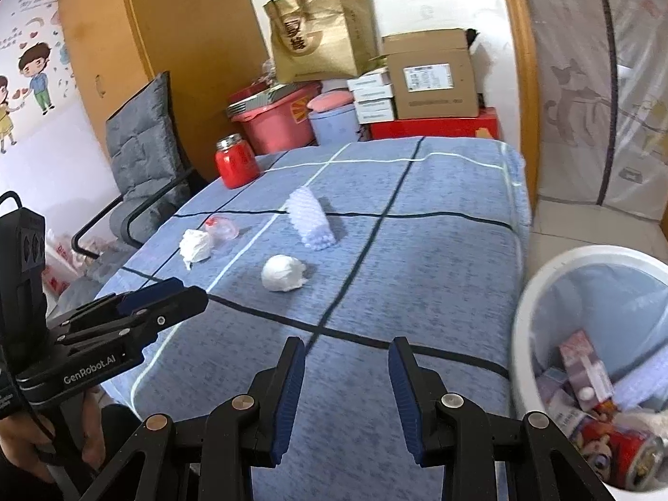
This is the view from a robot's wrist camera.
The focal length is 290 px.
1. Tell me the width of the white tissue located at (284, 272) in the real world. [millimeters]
39 mm
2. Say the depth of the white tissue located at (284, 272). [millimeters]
255 mm
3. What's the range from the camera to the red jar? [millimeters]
525 mm
